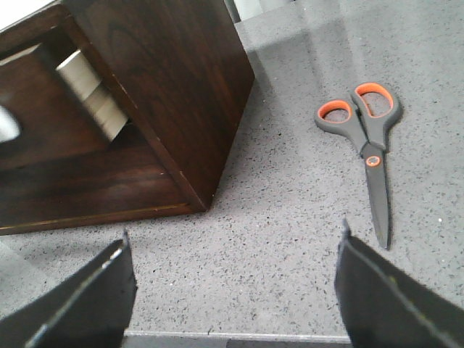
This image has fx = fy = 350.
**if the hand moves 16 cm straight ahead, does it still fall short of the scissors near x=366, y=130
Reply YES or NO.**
YES

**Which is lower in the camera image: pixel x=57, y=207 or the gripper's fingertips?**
the gripper's fingertips

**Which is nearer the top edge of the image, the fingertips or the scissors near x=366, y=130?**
the scissors near x=366, y=130

